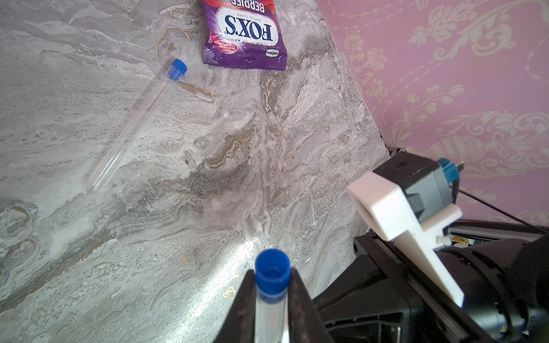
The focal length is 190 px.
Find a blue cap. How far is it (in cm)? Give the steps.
Position in the image: (271, 261)
Endpoints: (255, 272), (289, 272)
Apparent size = 289 − 255 = 34 px
True size ≈ 1.5 cm
Depth = focal length × true size ÷ apparent size = 190 × 1.5 ÷ 34 = 8.4 cm
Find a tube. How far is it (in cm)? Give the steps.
Position in the image: (103, 173)
Endpoints: (90, 191), (181, 61)
Apparent size = √((181 − 90)² + (191 − 61)²) = 159 px
True size ≈ 16.1 cm
Depth = focal length × true size ÷ apparent size = 190 × 16.1 ÷ 159 = 19.2 cm
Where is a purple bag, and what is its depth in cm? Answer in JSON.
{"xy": [244, 43], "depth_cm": 26.2}
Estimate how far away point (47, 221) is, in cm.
16.9
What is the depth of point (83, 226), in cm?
18.1
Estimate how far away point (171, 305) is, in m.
0.216
